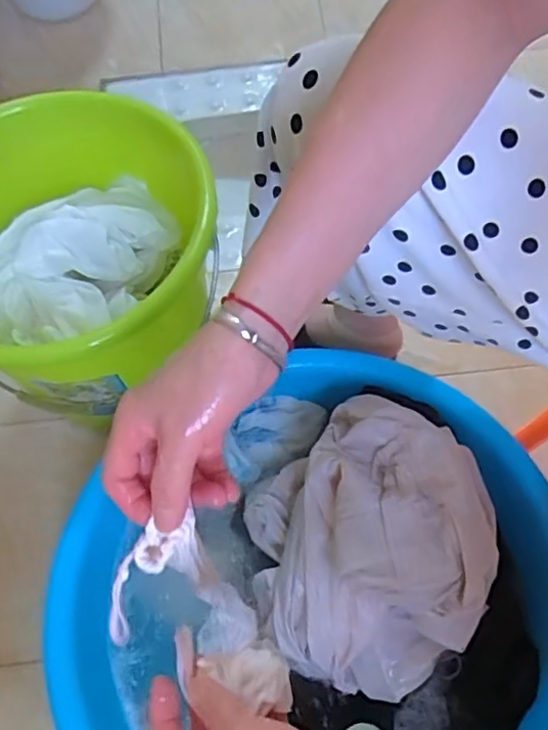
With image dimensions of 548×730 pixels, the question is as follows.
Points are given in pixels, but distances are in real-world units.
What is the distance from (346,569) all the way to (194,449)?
0.254 meters

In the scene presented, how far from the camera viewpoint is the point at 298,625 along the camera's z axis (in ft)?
1.854

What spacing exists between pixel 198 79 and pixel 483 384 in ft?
2.388

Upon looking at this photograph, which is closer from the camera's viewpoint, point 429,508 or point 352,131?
point 352,131

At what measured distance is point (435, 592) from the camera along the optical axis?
489 millimetres

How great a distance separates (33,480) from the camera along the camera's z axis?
78.7cm

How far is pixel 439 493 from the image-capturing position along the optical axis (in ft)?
1.668

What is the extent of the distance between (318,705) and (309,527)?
180mm

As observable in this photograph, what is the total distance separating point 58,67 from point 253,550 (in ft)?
3.253

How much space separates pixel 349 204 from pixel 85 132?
0.475 meters

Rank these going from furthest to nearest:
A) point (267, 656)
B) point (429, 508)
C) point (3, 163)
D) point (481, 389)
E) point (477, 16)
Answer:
point (481, 389), point (3, 163), point (429, 508), point (267, 656), point (477, 16)

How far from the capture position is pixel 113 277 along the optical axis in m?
0.680

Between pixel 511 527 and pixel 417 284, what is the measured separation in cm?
29.2

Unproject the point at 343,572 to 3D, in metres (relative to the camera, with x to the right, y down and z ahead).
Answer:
(0.059, 0.175, 0.508)

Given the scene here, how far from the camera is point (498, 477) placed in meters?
0.626

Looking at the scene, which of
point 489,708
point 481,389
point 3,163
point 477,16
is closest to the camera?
point 477,16

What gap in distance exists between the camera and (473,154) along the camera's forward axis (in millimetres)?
396

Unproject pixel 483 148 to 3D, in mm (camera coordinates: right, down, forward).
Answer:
(136, -139, 396)

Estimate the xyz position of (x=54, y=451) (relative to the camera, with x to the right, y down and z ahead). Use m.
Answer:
(-0.280, 0.112, 0.793)

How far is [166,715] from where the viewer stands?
13.29 inches

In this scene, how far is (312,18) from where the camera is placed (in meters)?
1.272
